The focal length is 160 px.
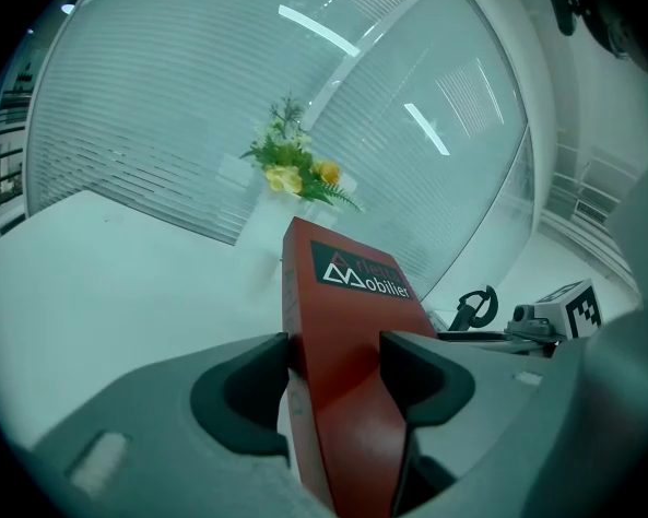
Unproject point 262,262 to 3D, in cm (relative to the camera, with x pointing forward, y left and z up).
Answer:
(28.0, 10.7, -0.7)

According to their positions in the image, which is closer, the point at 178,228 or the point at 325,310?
the point at 325,310

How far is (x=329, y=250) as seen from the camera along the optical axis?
0.419 feet

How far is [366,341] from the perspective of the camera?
0.098 metres

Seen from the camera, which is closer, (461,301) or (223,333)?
(223,333)

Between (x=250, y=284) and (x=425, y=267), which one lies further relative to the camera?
(x=425, y=267)

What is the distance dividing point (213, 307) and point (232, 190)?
11.61 inches

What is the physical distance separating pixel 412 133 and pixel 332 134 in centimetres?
28.1

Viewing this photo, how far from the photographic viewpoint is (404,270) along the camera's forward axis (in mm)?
769

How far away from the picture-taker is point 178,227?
358 millimetres

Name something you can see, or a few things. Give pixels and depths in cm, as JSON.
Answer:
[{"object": "red book", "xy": [346, 338], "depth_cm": 9.5}]

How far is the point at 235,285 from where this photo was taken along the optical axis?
11.35 inches

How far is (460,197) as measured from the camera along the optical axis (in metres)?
0.614

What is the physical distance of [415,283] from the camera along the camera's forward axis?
0.856 meters

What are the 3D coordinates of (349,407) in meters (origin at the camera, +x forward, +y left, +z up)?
(0.068, -0.012, -0.077)

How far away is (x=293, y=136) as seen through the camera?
0.201m

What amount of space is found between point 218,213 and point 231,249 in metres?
0.106

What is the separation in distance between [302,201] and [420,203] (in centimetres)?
54.9
